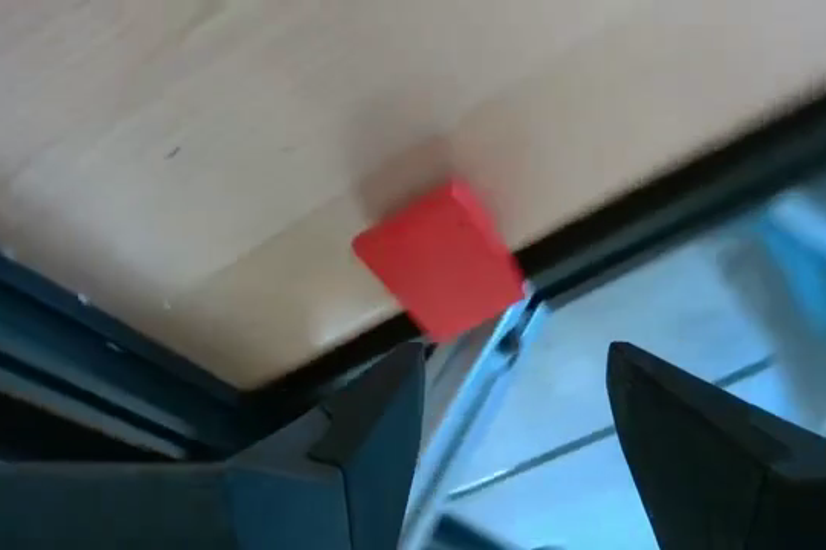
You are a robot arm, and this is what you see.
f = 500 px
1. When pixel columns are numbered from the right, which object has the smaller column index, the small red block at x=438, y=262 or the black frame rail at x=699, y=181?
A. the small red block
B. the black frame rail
B
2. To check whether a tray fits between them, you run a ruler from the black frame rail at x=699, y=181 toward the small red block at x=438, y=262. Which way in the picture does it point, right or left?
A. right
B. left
B
